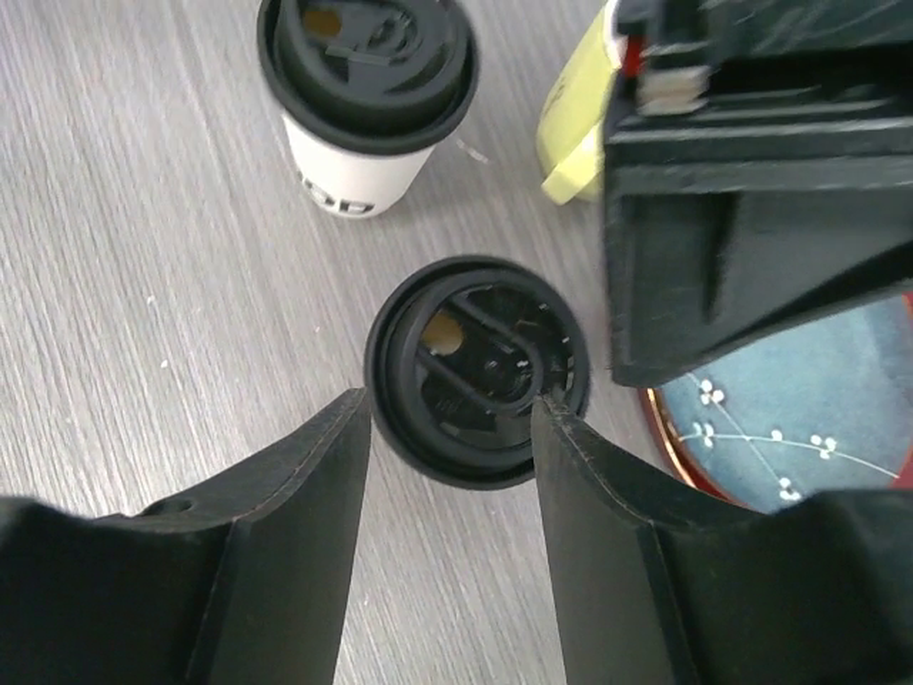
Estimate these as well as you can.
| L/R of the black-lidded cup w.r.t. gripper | left |
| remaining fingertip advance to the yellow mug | 201 mm |
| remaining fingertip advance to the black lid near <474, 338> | 48 mm |
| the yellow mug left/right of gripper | right |
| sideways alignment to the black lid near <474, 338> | 8 mm to the right |
